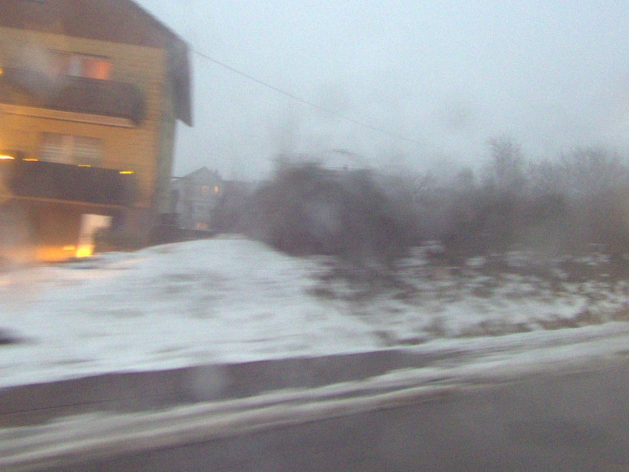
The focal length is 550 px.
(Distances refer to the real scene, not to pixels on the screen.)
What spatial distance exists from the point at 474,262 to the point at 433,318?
9.64 ft

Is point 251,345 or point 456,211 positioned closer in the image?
point 251,345

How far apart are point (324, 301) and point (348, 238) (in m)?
1.97

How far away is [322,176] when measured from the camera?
10635 millimetres

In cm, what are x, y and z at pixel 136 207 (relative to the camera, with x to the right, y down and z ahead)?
(-558, -87, 1664)

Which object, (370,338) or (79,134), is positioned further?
(79,134)

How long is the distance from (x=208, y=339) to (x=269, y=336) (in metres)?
0.91

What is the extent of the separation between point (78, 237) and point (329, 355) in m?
11.9

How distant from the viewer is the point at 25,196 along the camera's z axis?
1805 cm

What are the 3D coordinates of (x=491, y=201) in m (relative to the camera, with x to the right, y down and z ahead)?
(4.08, -0.76, 13.14)

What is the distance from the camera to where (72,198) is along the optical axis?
1833 cm

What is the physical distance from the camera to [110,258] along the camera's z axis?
926 centimetres

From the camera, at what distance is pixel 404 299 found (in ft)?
32.6

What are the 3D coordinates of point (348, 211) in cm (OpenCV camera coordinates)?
(65, -45, 1067)

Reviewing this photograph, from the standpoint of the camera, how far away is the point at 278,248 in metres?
10.3

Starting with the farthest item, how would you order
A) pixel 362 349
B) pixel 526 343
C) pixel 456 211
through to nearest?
pixel 456 211 → pixel 526 343 → pixel 362 349

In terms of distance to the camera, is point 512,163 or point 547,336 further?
point 512,163

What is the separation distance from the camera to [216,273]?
8340 millimetres

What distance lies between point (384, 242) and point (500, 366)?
11.7 feet

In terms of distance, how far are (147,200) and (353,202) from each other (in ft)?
28.0

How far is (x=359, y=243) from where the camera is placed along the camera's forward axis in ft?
34.3

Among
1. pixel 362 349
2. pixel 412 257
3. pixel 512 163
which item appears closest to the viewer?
pixel 362 349

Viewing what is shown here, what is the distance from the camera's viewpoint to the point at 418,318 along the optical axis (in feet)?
31.3
